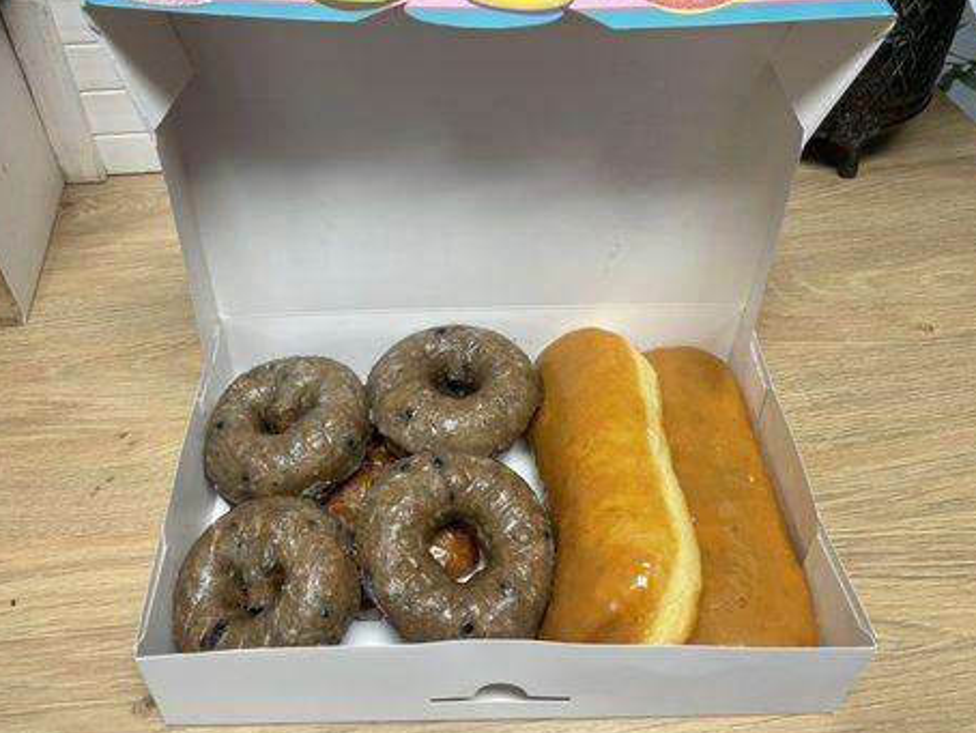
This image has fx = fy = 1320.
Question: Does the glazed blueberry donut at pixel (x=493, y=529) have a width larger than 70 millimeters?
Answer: Yes

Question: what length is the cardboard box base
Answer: 317 millimeters

